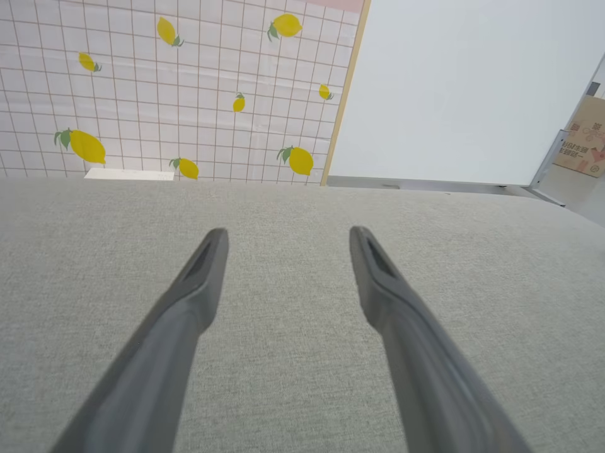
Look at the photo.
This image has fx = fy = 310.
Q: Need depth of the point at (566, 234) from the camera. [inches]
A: 18.3 inches.
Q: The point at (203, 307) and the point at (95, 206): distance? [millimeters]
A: 282 millimeters.
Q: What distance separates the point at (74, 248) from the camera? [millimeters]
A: 236 millimeters.
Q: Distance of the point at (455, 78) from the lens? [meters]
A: 1.127 meters.
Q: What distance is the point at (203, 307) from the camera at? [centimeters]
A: 8.2 centimeters.
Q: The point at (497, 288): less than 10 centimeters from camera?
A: No.
